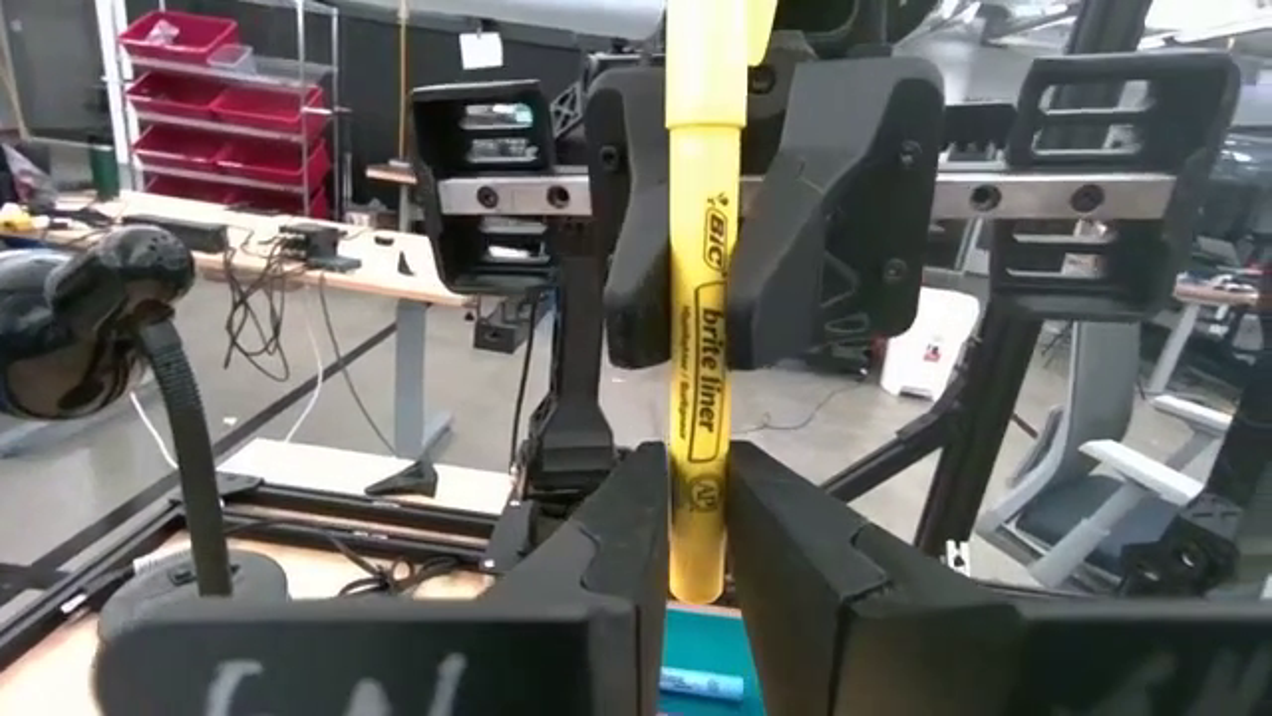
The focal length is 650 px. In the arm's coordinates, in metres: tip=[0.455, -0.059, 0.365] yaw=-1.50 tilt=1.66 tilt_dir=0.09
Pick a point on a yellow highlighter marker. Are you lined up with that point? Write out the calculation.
Yellow highlighter marker: pixel (698, 299)
Where the gripper would land if it went straight down: (700, 476)
Offset right in the image ≈ -0.007 m
Offset up in the image ≈ -0.013 m, after correcting for the viewing angle (in raw pixels, the point is above the landing spot)
Image right, in the arm's axes = (cos(yaw), sin(yaw)) = (cos(-1.50), sin(-1.50)) = (0.071, -0.997)
Image up, in the arm's axes = (-sin(yaw), cos(yaw)) = (0.997, 0.071)
Move = offset right × image right + offset up × image up = -0.007 × (0.071, -0.997) + (-0.013) × (0.997, 0.071) = (-0.013, 0.006) m
Goal = tip + move = (0.455, -0.059) + (-0.013, 0.006) = (0.442, -0.053) m
Distance to move = √((-0.013)² + 0.006²) = 0.014 m
Lined up (within 0.02 m)? 0.014 < 0.02, so yes
